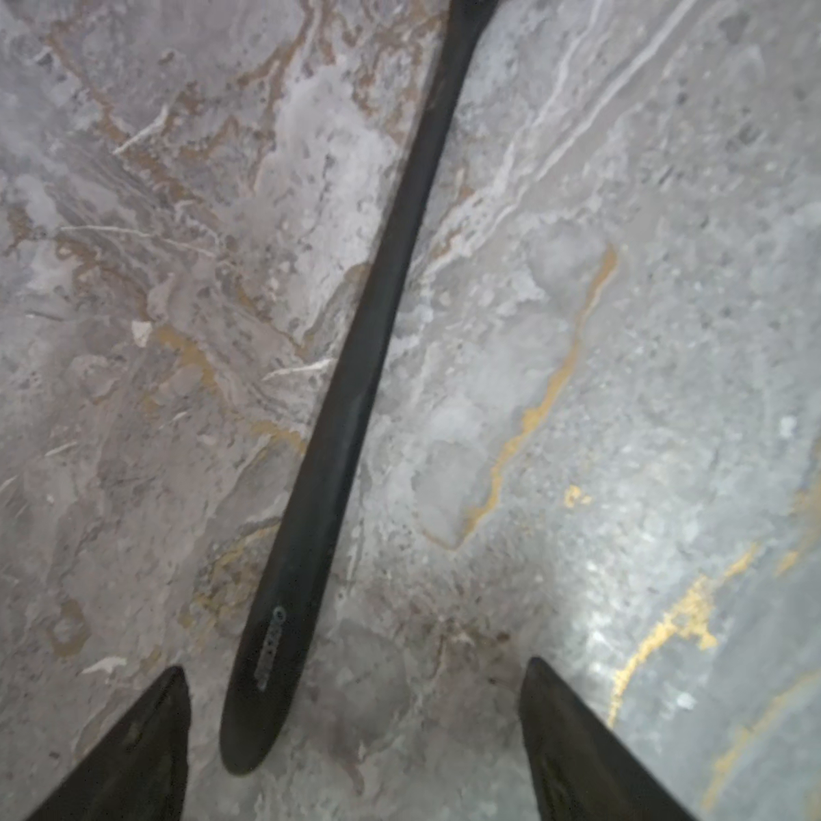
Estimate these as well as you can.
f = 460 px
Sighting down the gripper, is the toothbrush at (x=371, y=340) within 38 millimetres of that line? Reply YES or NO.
NO
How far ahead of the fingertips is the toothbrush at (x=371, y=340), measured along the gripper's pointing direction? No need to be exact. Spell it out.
thirty-three millimetres
